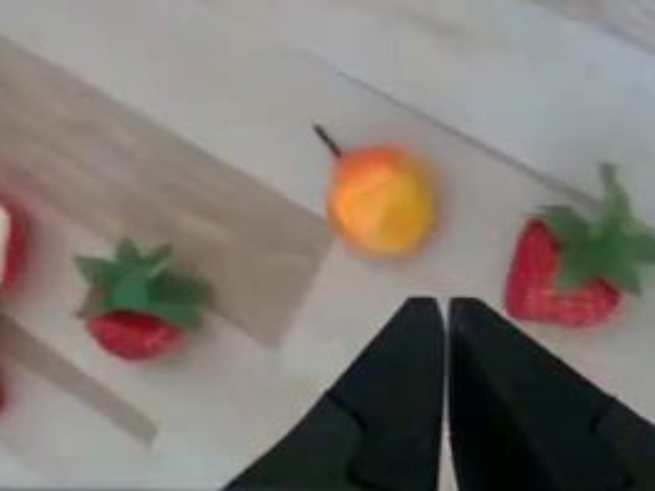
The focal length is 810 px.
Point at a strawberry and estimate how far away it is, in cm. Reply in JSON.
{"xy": [571, 261], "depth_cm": 20.0}
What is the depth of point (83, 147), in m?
0.29
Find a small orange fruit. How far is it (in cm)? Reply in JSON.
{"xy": [380, 202], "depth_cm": 22.4}
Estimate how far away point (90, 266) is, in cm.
24.9
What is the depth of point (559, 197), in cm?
23.4
